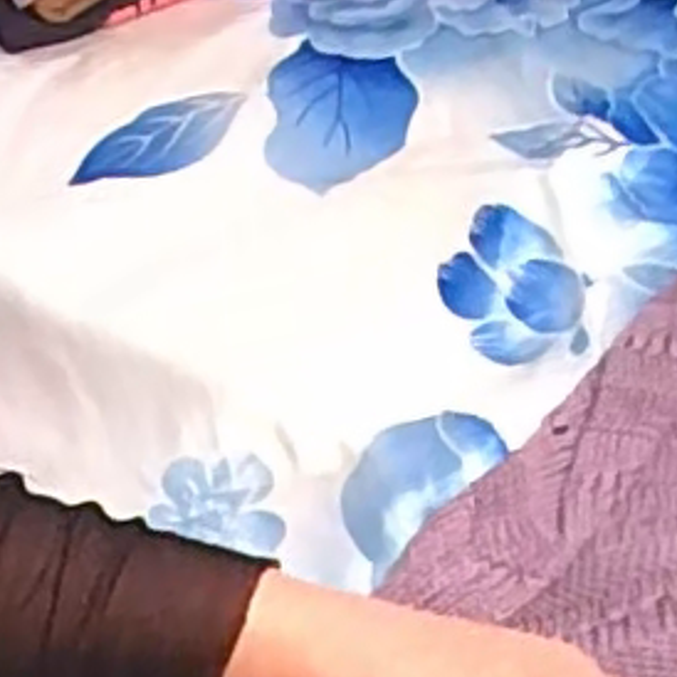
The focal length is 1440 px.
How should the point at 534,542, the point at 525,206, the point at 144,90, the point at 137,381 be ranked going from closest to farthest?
the point at 534,542
the point at 137,381
the point at 525,206
the point at 144,90

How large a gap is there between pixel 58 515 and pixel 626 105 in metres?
0.373

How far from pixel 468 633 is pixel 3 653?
12.4 cm

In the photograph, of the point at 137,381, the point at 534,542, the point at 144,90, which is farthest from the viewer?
the point at 144,90

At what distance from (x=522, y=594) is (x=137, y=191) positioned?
261mm

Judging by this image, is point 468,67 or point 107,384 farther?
point 468,67

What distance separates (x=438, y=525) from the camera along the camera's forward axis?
0.494m

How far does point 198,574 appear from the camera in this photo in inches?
15.47

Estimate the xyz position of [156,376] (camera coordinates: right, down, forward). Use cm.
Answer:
(-6.8, 1.4, 54.5)

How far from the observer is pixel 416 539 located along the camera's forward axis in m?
0.492

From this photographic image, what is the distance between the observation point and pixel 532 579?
0.478m

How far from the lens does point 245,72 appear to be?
2.282 ft

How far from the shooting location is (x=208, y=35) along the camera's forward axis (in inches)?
28.74

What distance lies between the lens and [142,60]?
27.78 inches

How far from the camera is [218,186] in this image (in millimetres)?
630

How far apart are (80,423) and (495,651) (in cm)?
20.9

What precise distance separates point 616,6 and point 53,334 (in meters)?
0.361

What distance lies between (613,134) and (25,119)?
0.268 meters

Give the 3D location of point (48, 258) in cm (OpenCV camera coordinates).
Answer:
(-12.2, -3.4, 60.5)

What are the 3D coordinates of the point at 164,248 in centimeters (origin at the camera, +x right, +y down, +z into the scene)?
(-7.3, -3.8, 60.5)

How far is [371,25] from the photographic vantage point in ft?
2.383

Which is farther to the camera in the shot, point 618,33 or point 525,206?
point 618,33
